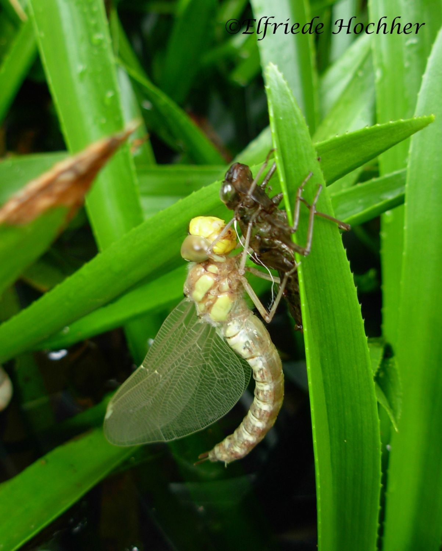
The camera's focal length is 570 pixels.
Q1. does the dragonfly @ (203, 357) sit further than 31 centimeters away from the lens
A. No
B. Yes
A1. A. No

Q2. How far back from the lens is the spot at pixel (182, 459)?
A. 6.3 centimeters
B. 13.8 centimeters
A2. B. 13.8 centimeters

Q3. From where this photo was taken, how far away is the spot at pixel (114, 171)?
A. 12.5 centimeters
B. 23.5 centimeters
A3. A. 12.5 centimeters

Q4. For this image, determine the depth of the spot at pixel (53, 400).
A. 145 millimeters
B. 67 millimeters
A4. A. 145 millimeters

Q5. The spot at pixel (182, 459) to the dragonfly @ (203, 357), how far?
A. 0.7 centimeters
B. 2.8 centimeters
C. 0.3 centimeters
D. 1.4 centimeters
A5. B. 2.8 centimeters

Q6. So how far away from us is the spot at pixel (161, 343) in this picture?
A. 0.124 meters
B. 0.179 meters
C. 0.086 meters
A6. A. 0.124 meters

